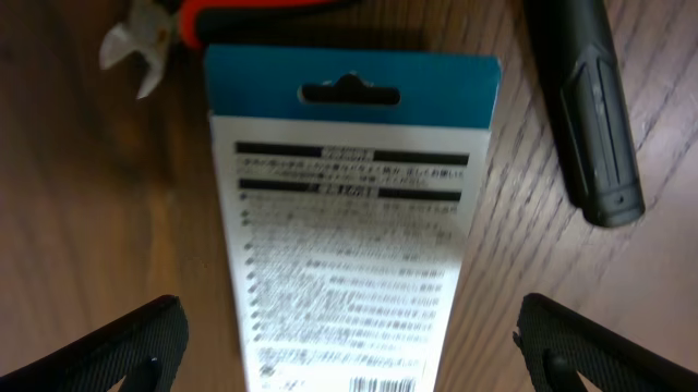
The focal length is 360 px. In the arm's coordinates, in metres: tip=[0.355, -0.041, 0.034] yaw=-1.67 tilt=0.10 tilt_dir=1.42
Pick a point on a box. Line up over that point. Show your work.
Box: pixel (350, 129)
Spot straight below the gripper: (352, 273)
Error right in the picture: about -0.001 m
Error up in the picture: about 0.048 m
Picture right, in the arm's axes = (cos(yaw), sin(yaw)) = (cos(-1.67), sin(-1.67)) = (-0.099, -0.995)
Picture up, in the arm's axes = (-sin(yaw), cos(yaw)) = (0.995, -0.099)
Move = error right * picture right + error up * picture up = -0.001 * (-0.099, -0.995) + 0.048 * (0.995, -0.099) = (0.048, -0.004) m
New position = tip + move = (0.355, -0.041) + (0.048, -0.004) = (0.403, -0.045) m
Distance to move = sqrt(0.048^2 + (-0.004)^2) = 0.048 m
Lined up before moving (within 0.02 m)? 0.048 >= 0.02, so no
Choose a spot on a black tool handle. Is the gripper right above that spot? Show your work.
Black tool handle: pixel (568, 22)
Spot straight below the gripper: (352, 273)
Error right in the picture: about 0.054 m
Error up in the picture: about 0.074 m
Picture right, in the arm's axes = (cos(yaw), sin(yaw)) = (cos(-1.67), sin(-1.67)) = (-0.099, -0.995)
Picture up, in the arm's axes = (-sin(yaw), cos(yaw)) = (0.995, -0.099)
Move = error right * picture right + error up * picture up = 0.054 * (-0.099, -0.995) + 0.074 * (0.995, -0.099) = (0.068, -0.061) m
New position = tip + move = (0.355, -0.041) + (0.068, -0.061) = (0.423, -0.102) m
Distance to move = sqrt(0.068^2 + (-0.061)^2) = 0.091 m
Lined up (within 0.02 m)? 0.091 >= 0.02, so no
